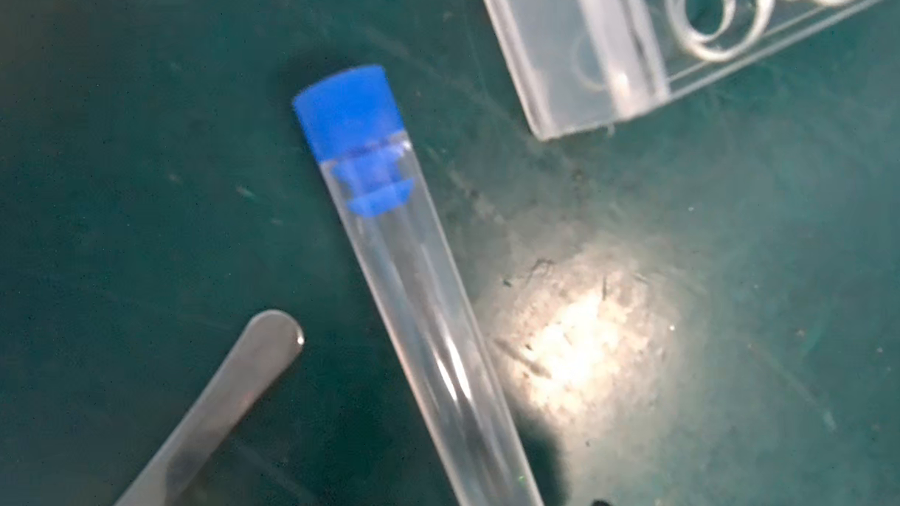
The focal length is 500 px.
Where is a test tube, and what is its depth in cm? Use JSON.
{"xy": [431, 327], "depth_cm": 9.6}
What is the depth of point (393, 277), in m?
0.093
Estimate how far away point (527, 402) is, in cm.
10.2
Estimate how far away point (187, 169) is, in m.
0.086
